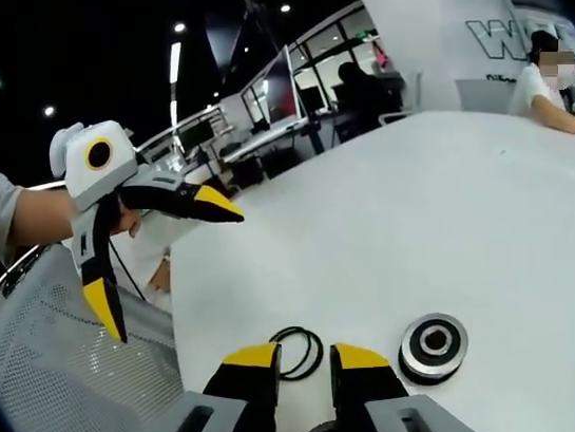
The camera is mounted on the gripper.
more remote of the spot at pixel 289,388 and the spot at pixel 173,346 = spot at pixel 173,346
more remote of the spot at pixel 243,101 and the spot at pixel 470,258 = spot at pixel 243,101
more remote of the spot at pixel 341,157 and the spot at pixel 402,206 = spot at pixel 341,157
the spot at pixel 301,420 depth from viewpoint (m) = 0.094
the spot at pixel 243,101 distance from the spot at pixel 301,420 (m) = 5.081
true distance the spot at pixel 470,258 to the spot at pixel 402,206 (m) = 0.120
